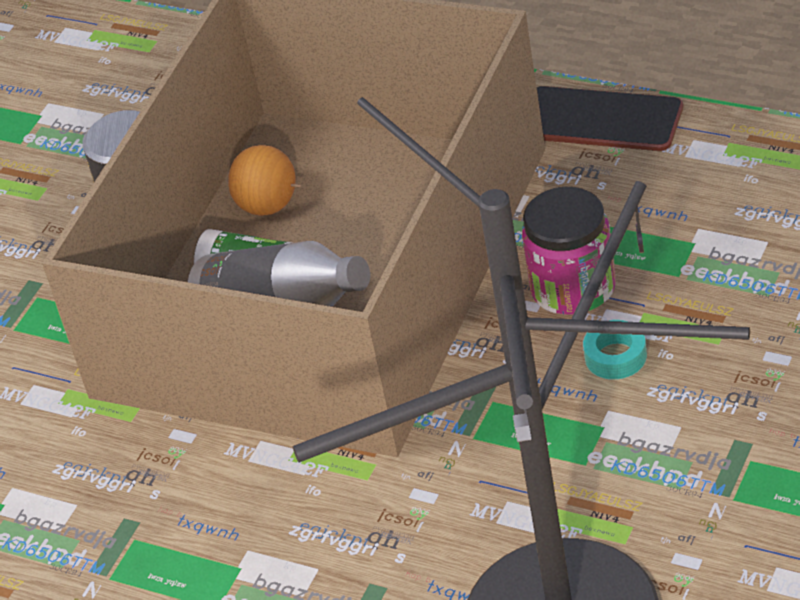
### How far apart are the phone at column 608, row 118 and the jar at column 565, row 247 in real space, point to point, in m? Number only.
0.27

### How far apart are the bottle at column 284, row 272 and point column 218, row 562 in real space, point to point, in m? Number only.
0.26

### How far apart are point column 230, row 170 and point column 462, row 111 in real space, point to point, in m? Number only.
0.23

### How far apart are point column 309, row 154 and point column 606, row 531 in real space, point to point, in m? Number only.
0.57

### How far apart are point column 629, row 66 and point column 89, row 387 in real space, point to point, in m? Number only.
1.86

